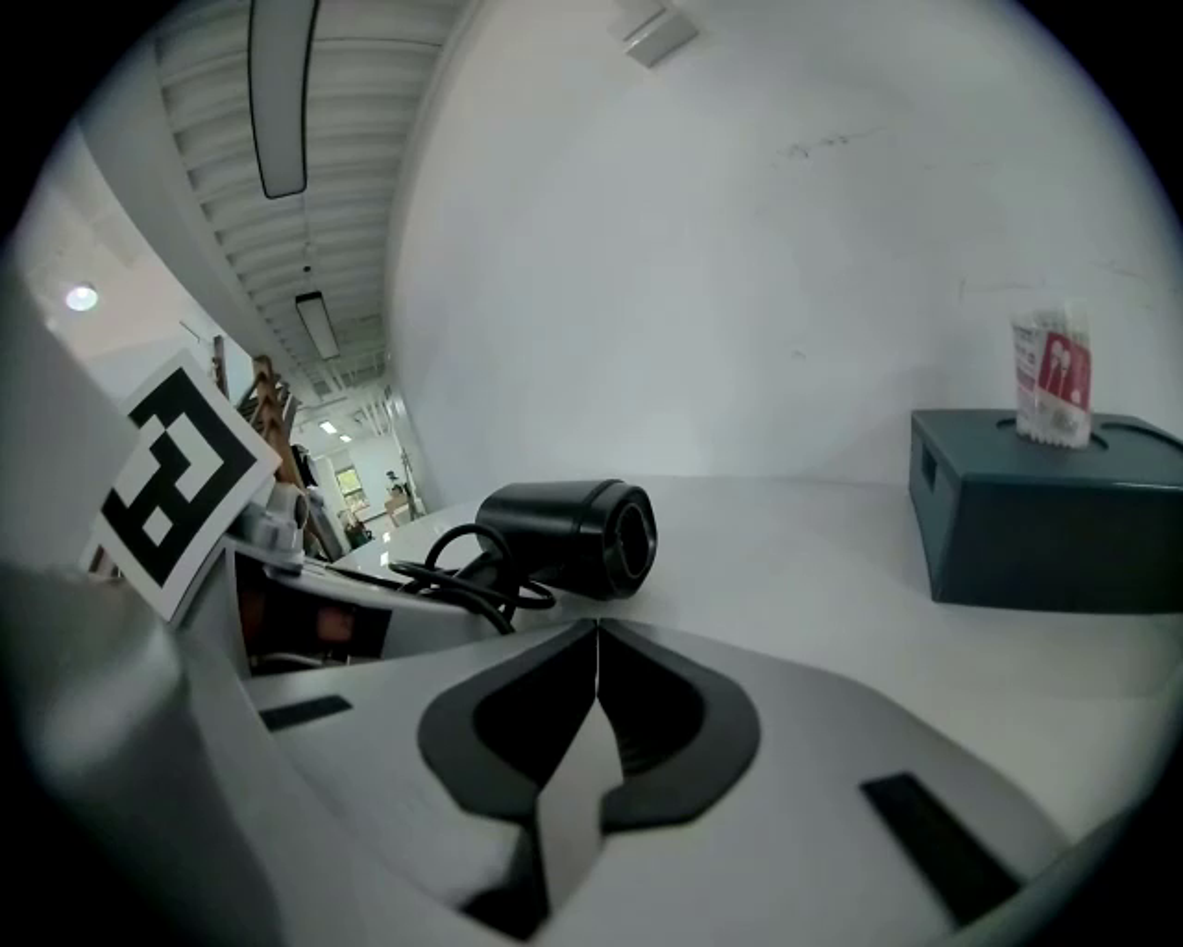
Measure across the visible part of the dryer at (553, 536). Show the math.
Real span ~ 10.8 cm
Opposite edges: (474, 531), (657, 543)
Span in pixels = sqrt((657 - 474)**2 + (543 - 531)**2) = 183 px
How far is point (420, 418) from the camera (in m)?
1.780
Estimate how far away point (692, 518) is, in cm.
25.5
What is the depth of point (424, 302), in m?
0.955
